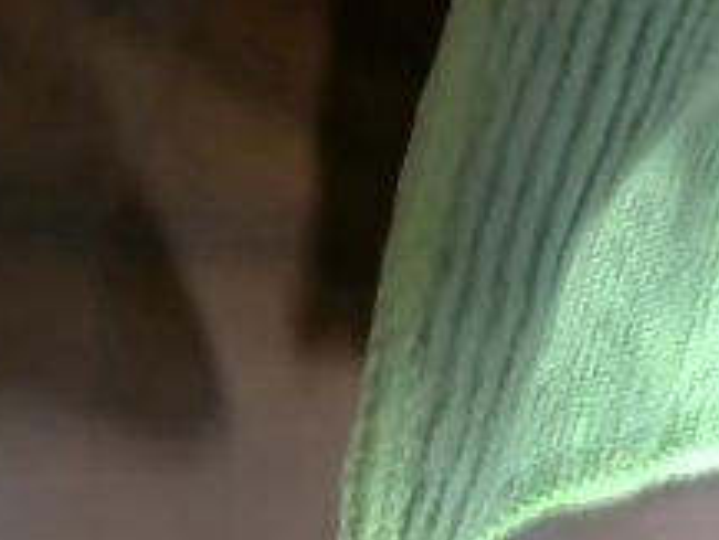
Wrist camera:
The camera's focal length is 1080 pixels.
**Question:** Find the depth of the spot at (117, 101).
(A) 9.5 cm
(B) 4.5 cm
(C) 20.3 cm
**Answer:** A

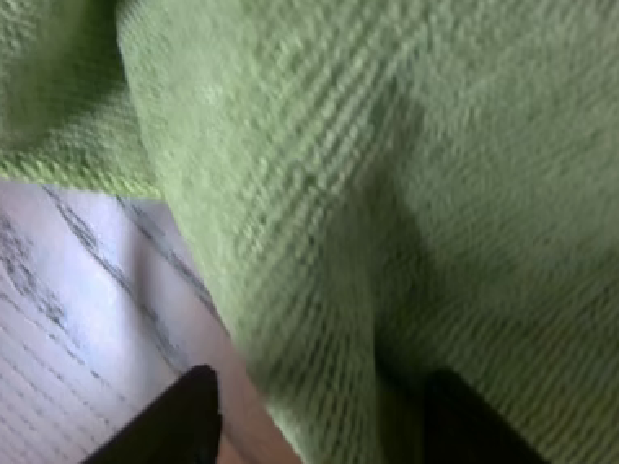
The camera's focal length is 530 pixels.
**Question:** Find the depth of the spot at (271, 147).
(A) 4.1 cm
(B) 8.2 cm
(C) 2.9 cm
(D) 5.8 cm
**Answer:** B

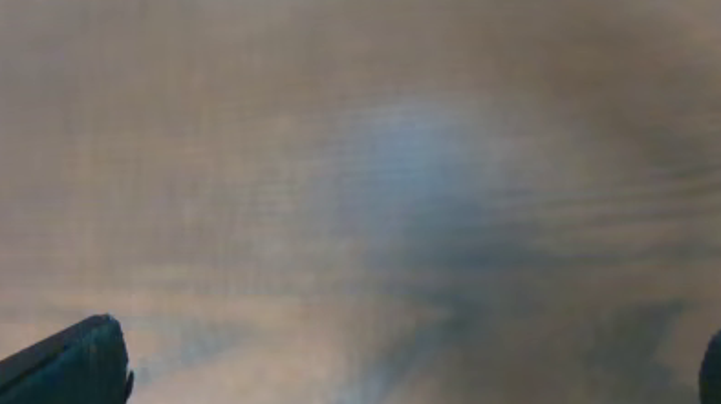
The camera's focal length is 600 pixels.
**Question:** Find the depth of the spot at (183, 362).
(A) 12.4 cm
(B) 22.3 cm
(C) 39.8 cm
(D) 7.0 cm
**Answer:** B

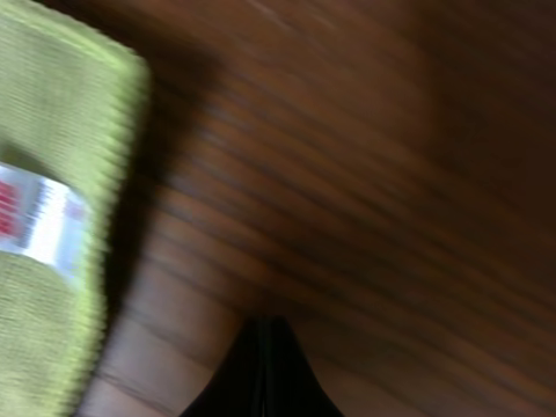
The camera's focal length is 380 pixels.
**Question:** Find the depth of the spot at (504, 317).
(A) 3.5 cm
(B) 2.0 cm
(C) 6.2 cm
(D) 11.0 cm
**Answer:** D

